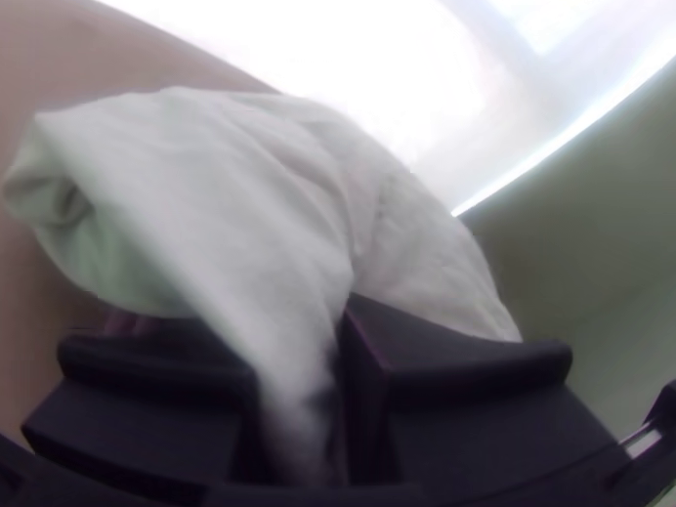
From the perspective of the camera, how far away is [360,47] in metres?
0.383

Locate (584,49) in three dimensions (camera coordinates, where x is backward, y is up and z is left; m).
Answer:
(-0.315, 0.272, -0.364)

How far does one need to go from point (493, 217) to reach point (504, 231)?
0.111ft

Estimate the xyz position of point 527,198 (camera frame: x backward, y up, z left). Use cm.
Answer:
(-52.9, 8.7, -34.1)

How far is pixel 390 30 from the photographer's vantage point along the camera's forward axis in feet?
1.176

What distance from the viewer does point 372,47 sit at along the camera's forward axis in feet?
1.253

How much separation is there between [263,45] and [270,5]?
0.203 ft

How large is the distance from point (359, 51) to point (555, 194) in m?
0.406

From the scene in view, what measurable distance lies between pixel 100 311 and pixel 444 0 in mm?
454

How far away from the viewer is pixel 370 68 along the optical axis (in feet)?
1.344

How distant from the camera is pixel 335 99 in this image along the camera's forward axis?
1.498ft

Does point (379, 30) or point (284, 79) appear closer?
point (379, 30)

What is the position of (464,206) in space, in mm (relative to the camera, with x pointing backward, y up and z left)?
(-626, 87, -250)

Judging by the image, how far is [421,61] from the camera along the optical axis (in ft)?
1.279

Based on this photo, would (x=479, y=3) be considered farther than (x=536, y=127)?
No

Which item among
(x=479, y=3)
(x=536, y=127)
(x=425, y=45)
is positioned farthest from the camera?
(x=536, y=127)

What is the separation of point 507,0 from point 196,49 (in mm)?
375

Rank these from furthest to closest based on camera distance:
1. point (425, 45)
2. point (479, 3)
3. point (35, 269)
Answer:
point (425, 45) > point (479, 3) > point (35, 269)

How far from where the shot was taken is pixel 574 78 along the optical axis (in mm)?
358

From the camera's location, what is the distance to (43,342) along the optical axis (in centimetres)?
9.5

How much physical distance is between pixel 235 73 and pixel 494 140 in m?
0.427

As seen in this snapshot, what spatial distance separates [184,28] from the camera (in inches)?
14.22

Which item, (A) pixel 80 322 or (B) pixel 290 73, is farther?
(B) pixel 290 73
